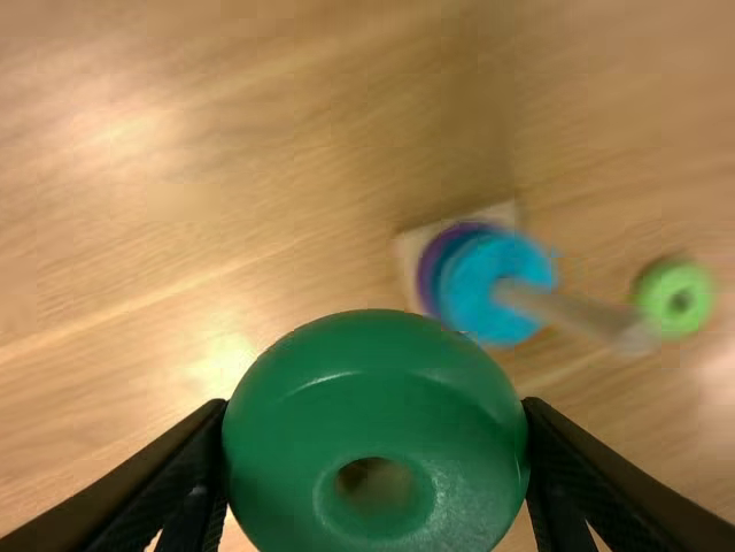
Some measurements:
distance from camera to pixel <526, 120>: 12 in
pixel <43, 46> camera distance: 11 in
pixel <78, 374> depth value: 12 in
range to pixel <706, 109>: 13 in
